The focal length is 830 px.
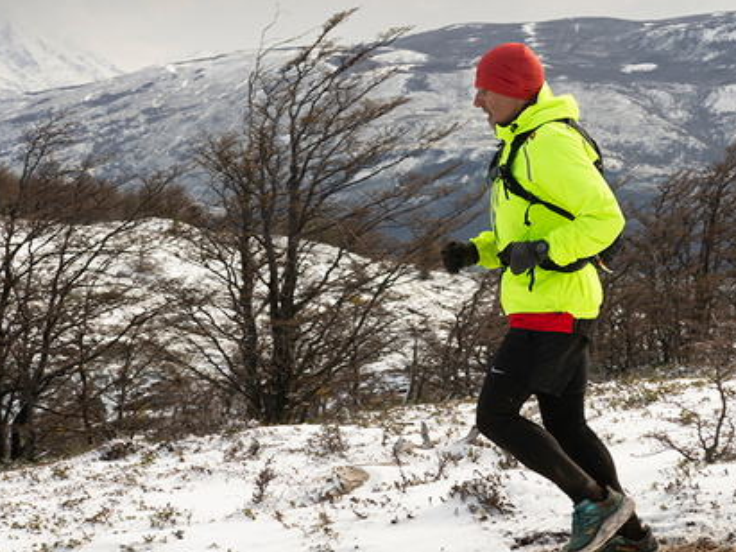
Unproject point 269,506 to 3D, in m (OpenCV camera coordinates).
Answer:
(-0.77, 1.86, 7.13)

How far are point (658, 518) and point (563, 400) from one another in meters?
1.53

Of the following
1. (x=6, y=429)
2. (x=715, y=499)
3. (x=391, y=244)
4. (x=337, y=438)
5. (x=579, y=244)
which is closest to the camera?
(x=579, y=244)

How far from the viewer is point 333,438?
9245 mm

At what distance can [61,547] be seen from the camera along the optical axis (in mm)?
6653

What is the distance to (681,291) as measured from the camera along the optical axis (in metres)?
29.0

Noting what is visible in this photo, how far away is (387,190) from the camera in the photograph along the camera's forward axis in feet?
53.5

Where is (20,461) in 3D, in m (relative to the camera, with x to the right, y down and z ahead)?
(-5.66, 3.03, 15.08)

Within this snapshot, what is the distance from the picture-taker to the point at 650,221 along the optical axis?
31842 mm

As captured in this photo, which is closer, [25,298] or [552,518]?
[552,518]

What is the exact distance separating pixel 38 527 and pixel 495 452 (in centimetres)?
386

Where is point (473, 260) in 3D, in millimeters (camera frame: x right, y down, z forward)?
(599, -86, 4630)

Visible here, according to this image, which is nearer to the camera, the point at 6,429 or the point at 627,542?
the point at 627,542

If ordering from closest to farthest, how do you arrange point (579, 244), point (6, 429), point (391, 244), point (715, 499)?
point (579, 244), point (715, 499), point (391, 244), point (6, 429)

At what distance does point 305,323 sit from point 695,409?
8.68 metres

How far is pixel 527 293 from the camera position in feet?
13.5

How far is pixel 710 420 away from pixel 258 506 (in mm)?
4590

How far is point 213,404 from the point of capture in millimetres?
26017

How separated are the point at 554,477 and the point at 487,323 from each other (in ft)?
58.7

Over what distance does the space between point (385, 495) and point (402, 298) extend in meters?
10.3

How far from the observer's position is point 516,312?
416cm

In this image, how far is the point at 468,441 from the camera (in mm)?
8032

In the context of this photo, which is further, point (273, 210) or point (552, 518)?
point (273, 210)
